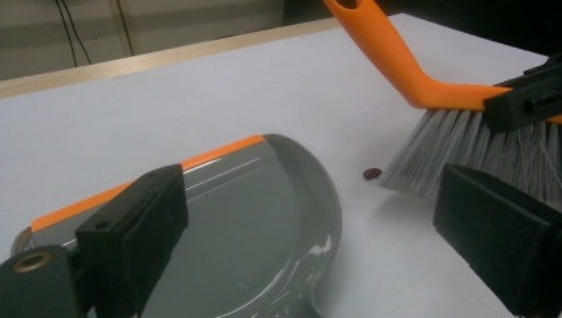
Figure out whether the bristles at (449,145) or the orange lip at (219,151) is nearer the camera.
the bristles
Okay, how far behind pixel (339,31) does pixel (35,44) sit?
roughly 54.0 centimetres
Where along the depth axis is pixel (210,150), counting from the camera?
roughly 25.1 centimetres
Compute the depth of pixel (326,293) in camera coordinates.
roughly 16.6 centimetres
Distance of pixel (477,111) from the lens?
roughly 18.5 centimetres
